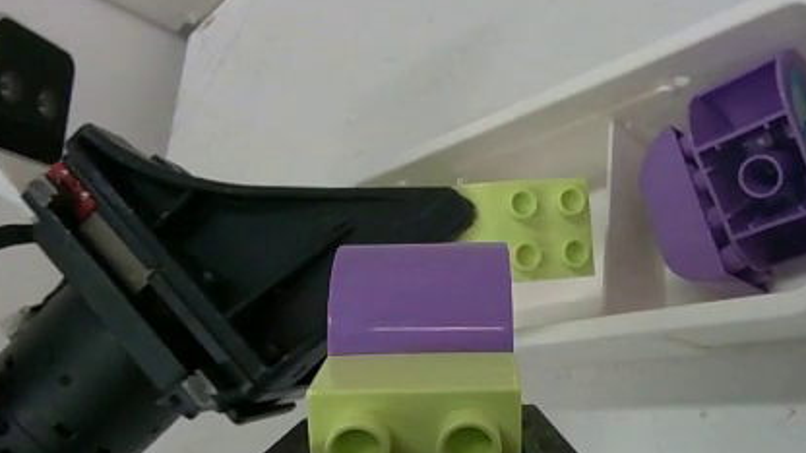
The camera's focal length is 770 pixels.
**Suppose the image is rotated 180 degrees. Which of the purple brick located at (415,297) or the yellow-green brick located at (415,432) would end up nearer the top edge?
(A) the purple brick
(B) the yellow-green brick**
B

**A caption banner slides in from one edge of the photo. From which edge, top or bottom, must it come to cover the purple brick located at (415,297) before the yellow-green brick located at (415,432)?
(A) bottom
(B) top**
B

